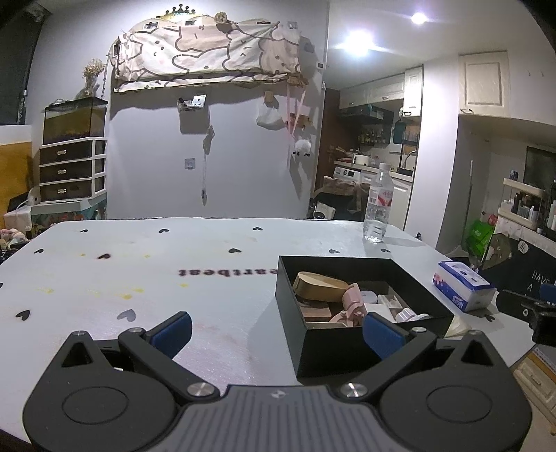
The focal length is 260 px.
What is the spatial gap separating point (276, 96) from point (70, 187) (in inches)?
42.16

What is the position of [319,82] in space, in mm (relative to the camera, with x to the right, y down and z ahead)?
(219, -899, 1136)

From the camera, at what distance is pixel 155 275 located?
1.360 ft

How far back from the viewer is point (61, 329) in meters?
0.243

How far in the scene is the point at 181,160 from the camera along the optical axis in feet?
3.818

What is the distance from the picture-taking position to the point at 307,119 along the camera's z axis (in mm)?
1200

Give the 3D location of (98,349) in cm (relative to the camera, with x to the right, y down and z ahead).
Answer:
(-6.2, 3.3, 7.0)

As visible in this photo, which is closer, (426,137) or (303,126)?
(303,126)

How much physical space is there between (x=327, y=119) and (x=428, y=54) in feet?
6.403

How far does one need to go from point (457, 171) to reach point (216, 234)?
68.12 inches

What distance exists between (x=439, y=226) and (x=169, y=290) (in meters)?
1.860

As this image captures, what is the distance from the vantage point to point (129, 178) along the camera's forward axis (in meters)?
1.122

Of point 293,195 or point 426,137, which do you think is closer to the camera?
point 293,195

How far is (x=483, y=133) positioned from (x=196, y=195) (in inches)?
81.56

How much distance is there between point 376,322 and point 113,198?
1390mm

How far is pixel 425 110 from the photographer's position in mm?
1612

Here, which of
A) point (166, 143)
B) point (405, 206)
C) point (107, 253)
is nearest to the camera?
point (107, 253)

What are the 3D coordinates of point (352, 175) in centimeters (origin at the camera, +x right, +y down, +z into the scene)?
(85.7, -90.9, 283.7)

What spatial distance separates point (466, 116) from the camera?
1.233 metres

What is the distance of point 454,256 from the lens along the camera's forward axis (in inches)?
64.50

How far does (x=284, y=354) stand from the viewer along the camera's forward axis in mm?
281

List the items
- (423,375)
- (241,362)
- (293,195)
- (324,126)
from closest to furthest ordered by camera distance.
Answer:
(423,375) → (241,362) → (293,195) → (324,126)
